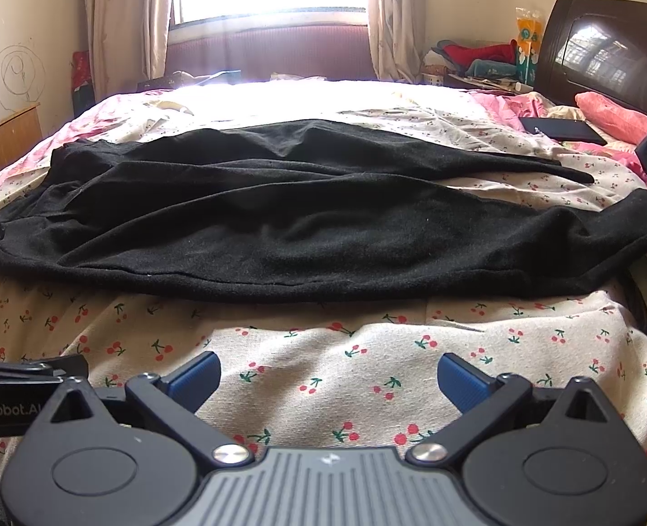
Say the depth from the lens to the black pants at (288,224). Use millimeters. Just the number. 276
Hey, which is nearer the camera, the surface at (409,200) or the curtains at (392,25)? surface at (409,200)
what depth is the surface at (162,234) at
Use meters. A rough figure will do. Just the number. 0.26
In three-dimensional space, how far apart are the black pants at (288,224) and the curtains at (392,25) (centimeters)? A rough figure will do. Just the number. 207
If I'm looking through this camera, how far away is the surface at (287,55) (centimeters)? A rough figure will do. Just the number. 182
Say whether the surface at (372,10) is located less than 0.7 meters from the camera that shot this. No
